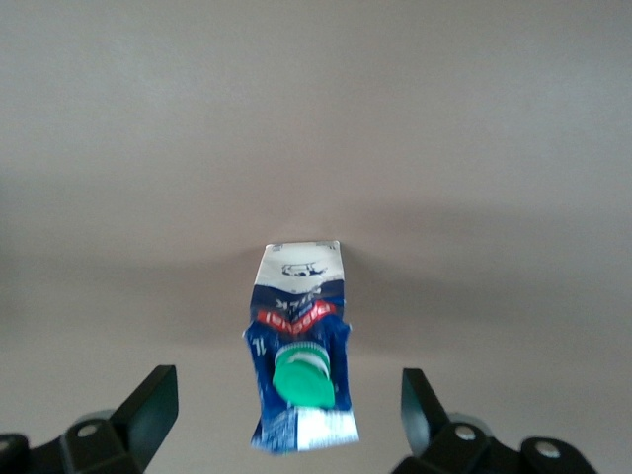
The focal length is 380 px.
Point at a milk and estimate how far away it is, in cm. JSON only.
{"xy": [299, 337], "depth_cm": 23.3}
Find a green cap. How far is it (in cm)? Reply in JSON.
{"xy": [301, 381], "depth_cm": 21.2}
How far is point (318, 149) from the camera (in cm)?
36.2
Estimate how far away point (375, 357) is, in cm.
41.7
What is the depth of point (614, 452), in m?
0.448
